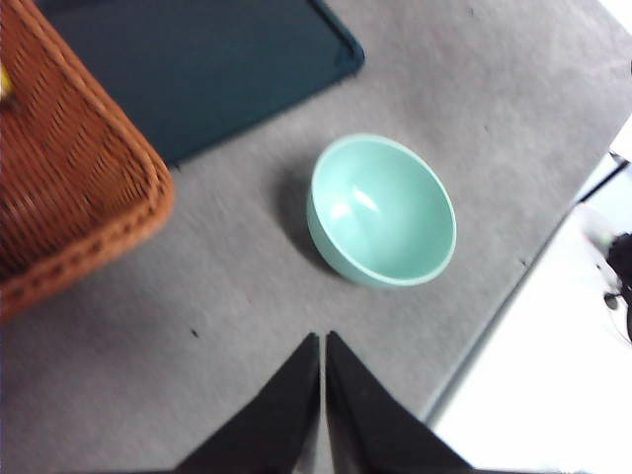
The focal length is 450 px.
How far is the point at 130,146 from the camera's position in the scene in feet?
0.855

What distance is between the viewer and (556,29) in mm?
677

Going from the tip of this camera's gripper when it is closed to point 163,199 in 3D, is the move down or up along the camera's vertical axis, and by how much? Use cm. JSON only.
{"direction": "up", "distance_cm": 5.1}

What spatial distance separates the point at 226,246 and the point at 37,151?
0.135 meters

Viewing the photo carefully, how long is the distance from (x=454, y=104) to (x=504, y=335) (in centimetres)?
25.9

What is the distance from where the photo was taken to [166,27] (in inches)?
15.04

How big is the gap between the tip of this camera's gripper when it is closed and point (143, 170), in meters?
0.186

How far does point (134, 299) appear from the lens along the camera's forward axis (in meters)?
0.289

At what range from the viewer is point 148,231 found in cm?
24.9

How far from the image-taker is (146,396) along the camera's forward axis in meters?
0.269

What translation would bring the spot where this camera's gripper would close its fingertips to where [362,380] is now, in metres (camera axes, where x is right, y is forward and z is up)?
(0.007, -0.030, 0.000)

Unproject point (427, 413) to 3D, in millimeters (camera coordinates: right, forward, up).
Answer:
(78, 337, -132)

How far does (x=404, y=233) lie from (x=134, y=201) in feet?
0.704

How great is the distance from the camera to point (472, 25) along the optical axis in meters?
0.584

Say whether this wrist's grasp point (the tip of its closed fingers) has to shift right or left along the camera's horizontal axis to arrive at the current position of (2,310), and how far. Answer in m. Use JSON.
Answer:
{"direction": "left", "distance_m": 0.148}

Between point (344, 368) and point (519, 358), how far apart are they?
13.57 inches

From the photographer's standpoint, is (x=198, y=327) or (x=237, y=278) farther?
(x=237, y=278)

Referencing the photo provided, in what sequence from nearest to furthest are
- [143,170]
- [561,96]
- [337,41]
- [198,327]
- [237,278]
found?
1. [143,170]
2. [198,327]
3. [237,278]
4. [337,41]
5. [561,96]

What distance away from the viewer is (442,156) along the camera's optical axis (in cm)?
46.2

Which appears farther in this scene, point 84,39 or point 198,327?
point 84,39

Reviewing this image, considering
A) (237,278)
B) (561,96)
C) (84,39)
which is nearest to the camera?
(237,278)

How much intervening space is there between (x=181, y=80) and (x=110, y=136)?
4.78 inches

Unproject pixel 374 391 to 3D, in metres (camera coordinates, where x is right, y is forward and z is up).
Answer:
(0.010, 0.089, -0.030)

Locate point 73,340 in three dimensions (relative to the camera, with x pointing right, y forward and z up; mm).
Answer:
(-148, 266, -61)

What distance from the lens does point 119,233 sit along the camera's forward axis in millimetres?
242

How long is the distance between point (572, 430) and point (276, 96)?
0.384 meters

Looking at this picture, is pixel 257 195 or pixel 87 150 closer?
pixel 87 150
